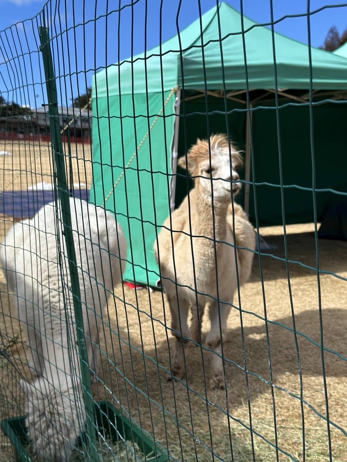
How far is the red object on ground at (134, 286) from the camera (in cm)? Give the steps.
Opposite edges: (123, 282), (143, 288)
Physical size ≈ 26.4 cm
Apparent size = √((143 - 123)² + (288 - 282)²) = 21 px
Focal length ≈ 470 px
Depth = focal length · physical size / apparent size = 470 · 26.4 / 21 = 590.9 cm
